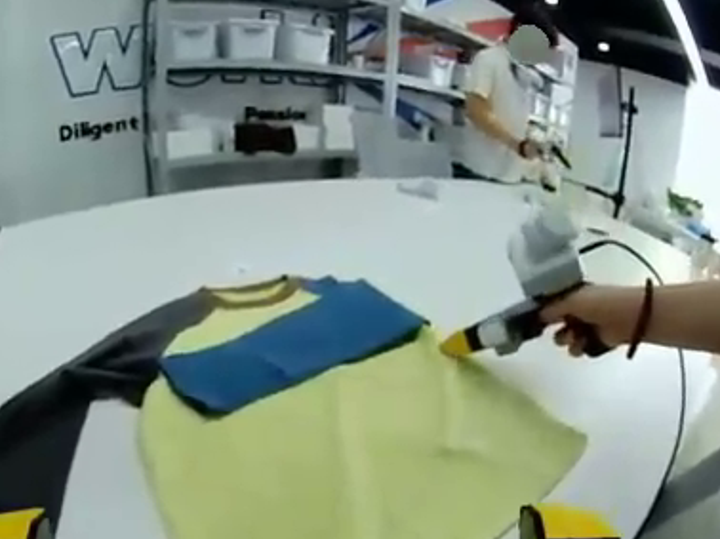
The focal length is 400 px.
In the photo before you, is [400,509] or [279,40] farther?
[279,40]

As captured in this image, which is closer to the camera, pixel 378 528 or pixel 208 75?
pixel 378 528

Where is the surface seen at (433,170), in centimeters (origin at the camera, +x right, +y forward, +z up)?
(35.1, 184.2, 46.6)

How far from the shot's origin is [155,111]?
2.159 metres

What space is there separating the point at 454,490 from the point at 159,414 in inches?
9.85

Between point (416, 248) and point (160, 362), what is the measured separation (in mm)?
541

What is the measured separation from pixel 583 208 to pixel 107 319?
6.489ft

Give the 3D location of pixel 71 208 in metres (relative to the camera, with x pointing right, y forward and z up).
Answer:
(-1.798, 2.093, 0.470)

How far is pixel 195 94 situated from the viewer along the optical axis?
7.919ft

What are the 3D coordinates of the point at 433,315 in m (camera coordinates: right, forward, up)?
(0.099, 0.535, -0.059)

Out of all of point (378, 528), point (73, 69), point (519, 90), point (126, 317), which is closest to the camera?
point (378, 528)

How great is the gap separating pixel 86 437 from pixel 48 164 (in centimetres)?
249.4

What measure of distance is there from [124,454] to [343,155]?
2.523m

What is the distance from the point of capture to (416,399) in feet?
1.194

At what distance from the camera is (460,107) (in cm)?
381.3

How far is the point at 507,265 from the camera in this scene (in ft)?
2.533

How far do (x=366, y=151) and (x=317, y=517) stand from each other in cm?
207.9

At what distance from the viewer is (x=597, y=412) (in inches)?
15.10

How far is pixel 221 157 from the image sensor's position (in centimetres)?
210.5

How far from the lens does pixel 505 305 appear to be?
23.50 inches

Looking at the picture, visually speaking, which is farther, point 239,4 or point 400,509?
point 239,4

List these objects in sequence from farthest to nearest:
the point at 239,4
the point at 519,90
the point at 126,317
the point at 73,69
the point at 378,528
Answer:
the point at 239,4 > the point at 73,69 > the point at 519,90 > the point at 126,317 > the point at 378,528

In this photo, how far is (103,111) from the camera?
6.749 ft
